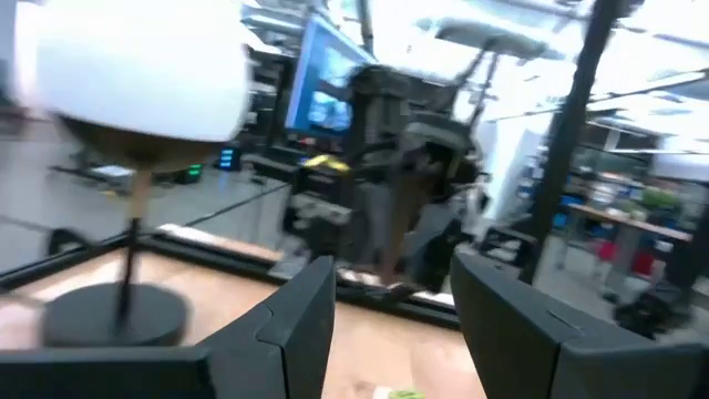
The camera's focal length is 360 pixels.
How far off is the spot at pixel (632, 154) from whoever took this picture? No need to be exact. roughly 16 ft
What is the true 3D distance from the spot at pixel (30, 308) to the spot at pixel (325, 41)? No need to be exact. roughly 4 ft
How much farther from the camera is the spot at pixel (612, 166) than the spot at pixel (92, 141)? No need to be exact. roughly 15 ft
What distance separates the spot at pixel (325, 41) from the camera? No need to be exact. roughly 4 ft
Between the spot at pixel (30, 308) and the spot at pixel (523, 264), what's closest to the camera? the spot at pixel (30, 308)
